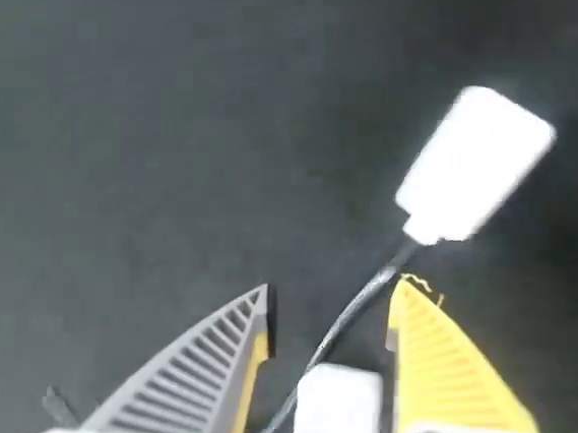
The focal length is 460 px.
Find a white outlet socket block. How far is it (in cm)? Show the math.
Position in the image: (476, 158)
Edges: (422, 244), (516, 103)
Size in the image = sqrt((516 - 422)**2 + (244 - 103)**2) = 169 px
True size ~ 6.5 cm
Depth = focal length * true size / size in the image = 460 * 6.5 / 169 = 17.7 cm
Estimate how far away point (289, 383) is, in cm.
21.7
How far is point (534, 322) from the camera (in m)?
0.17
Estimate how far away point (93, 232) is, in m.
0.28
